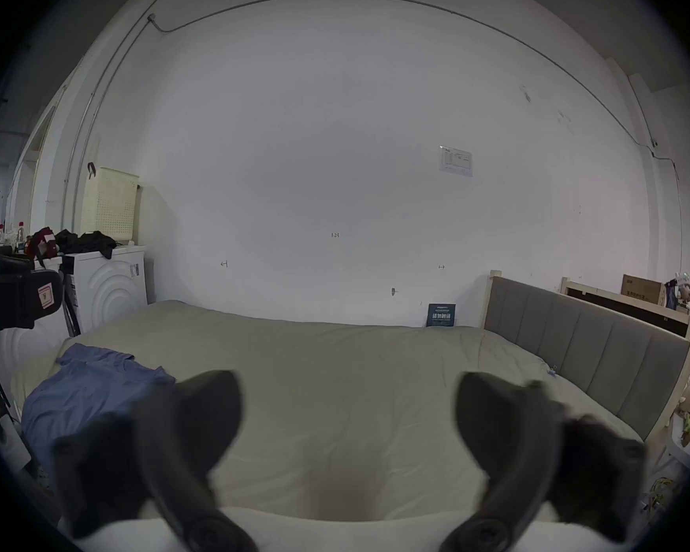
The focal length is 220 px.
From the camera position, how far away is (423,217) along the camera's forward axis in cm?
115.0

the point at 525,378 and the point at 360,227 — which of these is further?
the point at 360,227

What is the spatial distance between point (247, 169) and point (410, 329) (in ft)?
4.15

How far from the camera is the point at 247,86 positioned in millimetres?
1015

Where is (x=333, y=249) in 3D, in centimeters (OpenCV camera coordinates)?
(-6.1, -13.7, 117.6)

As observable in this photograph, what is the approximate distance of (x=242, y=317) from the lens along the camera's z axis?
1110 millimetres

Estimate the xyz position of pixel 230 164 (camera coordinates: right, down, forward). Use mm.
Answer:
(-682, -650, 1104)

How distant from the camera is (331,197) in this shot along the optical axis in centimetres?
113.7

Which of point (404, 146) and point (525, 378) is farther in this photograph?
point (404, 146)

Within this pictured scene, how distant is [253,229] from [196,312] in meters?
0.56

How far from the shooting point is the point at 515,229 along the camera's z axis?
1.15m

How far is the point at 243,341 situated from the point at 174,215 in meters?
1.00

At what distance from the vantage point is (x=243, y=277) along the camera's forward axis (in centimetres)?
119.6

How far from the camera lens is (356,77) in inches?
39.90

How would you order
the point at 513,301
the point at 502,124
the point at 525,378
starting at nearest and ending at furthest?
1. the point at 525,378
2. the point at 513,301
3. the point at 502,124

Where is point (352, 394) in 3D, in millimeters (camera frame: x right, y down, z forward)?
(21, 343, 590)

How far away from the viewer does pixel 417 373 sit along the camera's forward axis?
0.70 metres

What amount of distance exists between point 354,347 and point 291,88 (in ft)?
4.88

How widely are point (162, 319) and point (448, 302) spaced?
61.24 inches

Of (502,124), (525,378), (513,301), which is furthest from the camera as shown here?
(502,124)

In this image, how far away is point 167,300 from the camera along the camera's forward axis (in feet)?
3.65

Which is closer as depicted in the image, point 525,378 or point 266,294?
point 525,378

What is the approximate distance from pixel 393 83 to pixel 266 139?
2.807ft
